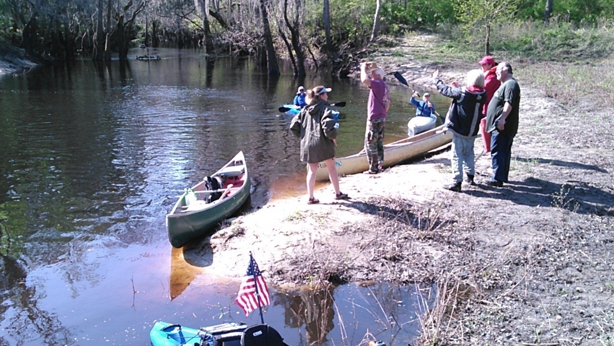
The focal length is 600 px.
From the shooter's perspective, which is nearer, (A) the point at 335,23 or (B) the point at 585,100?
(B) the point at 585,100

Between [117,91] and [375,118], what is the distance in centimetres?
1874

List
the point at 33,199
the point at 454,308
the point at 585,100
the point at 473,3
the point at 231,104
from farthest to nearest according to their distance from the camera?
the point at 473,3 > the point at 231,104 > the point at 585,100 > the point at 33,199 > the point at 454,308

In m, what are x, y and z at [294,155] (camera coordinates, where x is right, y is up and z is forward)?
(-0.31, 0.42, 14.47)

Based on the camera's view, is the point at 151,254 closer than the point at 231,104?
Yes

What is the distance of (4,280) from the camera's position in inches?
292

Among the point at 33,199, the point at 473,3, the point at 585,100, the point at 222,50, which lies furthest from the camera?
the point at 222,50

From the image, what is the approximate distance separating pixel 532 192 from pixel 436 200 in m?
1.43

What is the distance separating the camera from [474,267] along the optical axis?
6.52 meters

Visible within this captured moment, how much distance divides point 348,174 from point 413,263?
4.70m

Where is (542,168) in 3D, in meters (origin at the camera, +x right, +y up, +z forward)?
(3.82, 0.07, 9.85)

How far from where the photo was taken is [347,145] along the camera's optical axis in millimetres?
15360

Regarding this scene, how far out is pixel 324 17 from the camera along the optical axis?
33054 millimetres

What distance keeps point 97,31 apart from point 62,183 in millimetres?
32657

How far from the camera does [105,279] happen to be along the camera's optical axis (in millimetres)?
7466

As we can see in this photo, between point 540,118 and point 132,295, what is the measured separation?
1119 centimetres

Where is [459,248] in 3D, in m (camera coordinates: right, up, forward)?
(1.81, -0.90, 7.18)

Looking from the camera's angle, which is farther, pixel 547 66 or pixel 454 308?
pixel 547 66

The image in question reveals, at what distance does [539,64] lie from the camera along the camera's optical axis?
86.1 ft

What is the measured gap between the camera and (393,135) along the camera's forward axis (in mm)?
16889

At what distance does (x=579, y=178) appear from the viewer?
9.29 m

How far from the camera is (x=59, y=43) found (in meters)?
44.8

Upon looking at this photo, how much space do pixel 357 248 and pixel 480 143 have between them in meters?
6.29
